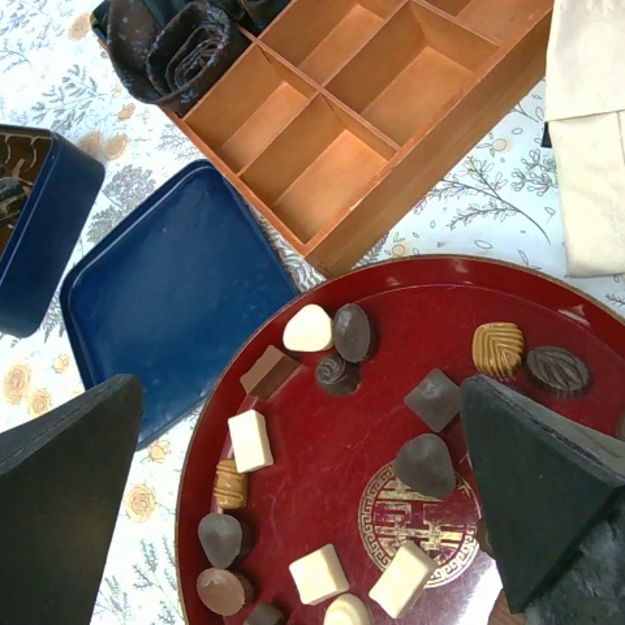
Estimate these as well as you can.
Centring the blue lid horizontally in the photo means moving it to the right.
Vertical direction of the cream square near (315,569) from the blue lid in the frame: down
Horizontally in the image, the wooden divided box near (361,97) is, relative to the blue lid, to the right.
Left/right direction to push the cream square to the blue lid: left.
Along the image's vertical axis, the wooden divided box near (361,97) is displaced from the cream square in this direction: up.
